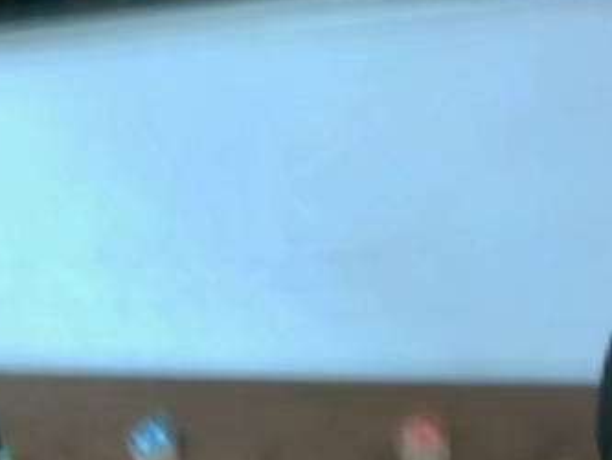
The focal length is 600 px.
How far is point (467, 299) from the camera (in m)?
0.557
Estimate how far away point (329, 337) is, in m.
0.606
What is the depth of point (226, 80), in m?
0.508
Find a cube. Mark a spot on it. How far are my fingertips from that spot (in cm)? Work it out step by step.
Where the fingertips would meet: pixel (286, 433), depth ≈ 9.5 cm
Cube: pixel (423, 437), depth ≈ 50.8 cm
Ahead = object depth − fingertip depth = 50.8 − 9.5 = 41.3 cm
Right of the fingertips ≈ 11.6 cm
Down from the fingertips ≈ 15.5 cm
Distance = √(ahead² + right² + down²) = √(41.3² + 11.6² + 15.5²) = 45.6 cm
